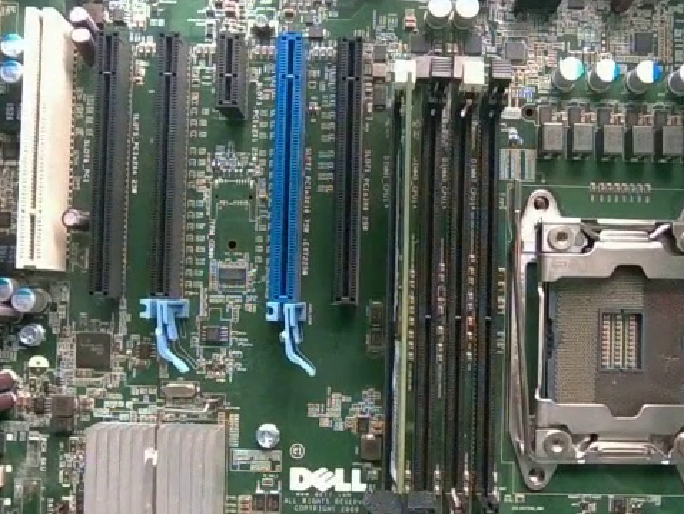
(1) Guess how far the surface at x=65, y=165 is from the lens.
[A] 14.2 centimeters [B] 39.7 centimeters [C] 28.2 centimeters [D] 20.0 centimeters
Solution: [D] 20.0 centimeters
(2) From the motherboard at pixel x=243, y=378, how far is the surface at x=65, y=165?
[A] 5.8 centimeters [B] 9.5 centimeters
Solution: [B] 9.5 centimeters
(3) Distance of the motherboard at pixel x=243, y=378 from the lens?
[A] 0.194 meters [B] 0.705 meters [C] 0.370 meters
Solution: [A] 0.194 meters
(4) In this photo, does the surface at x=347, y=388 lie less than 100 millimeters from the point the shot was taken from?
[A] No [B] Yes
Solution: [A] No
